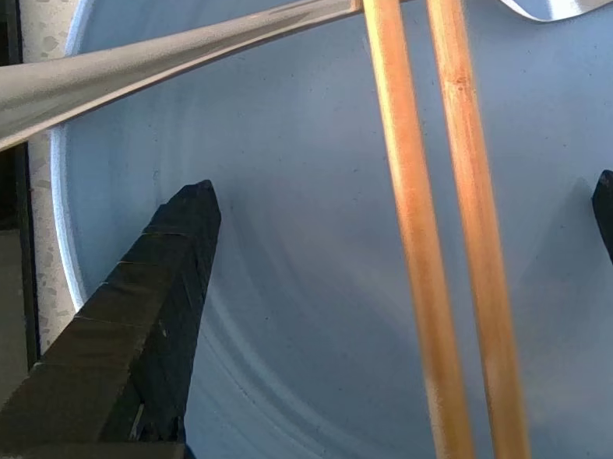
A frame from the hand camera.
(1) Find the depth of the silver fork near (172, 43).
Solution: 11.5 centimeters
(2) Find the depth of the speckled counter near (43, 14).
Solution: 13.9 centimeters
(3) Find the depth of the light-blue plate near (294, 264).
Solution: 13.1 centimeters
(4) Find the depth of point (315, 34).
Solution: 12.6 centimeters
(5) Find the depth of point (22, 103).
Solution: 11.5 centimeters
